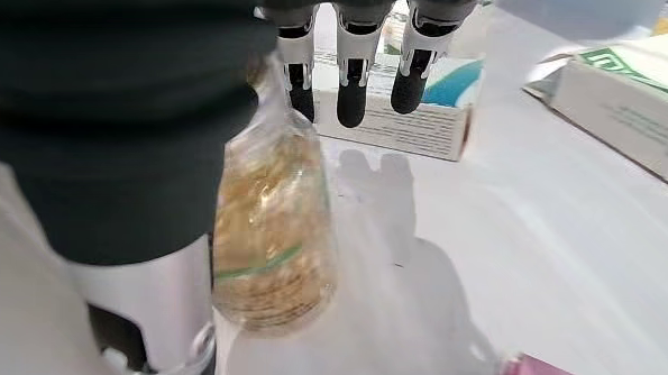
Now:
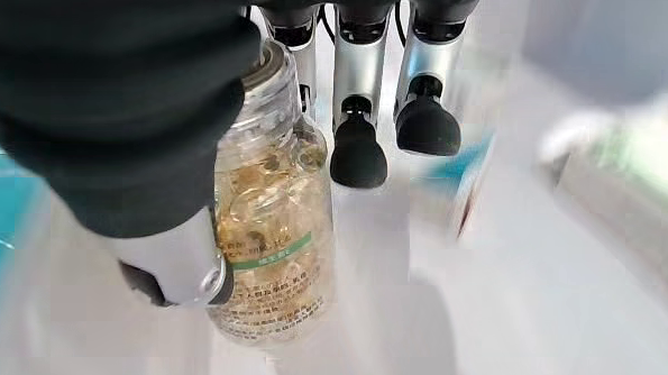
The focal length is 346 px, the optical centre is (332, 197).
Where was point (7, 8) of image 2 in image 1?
on the gripper
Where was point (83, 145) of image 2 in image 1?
on the gripper
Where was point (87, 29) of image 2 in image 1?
on the gripper
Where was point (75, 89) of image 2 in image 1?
on the gripper
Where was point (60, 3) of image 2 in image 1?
on the gripper
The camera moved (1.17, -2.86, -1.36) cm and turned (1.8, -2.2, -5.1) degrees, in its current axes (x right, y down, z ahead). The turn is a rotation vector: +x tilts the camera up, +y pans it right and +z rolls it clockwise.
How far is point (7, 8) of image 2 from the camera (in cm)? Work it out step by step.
In image 1: it moves with the camera, so can't triangulate
Depth by eye ≈ 3.3 cm
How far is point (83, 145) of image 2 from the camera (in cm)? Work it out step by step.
In image 1: it moves with the camera, so can't triangulate
Depth by eye ≈ 4.3 cm
